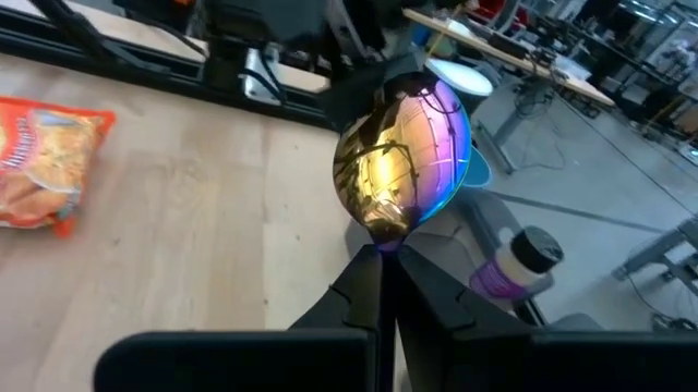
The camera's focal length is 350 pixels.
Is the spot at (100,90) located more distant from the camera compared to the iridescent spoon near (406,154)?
Yes
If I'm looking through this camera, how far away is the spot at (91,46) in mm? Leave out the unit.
411
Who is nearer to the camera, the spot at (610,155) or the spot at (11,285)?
spot at (11,285)
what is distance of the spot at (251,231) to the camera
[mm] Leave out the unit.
359
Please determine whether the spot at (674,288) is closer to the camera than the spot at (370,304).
No
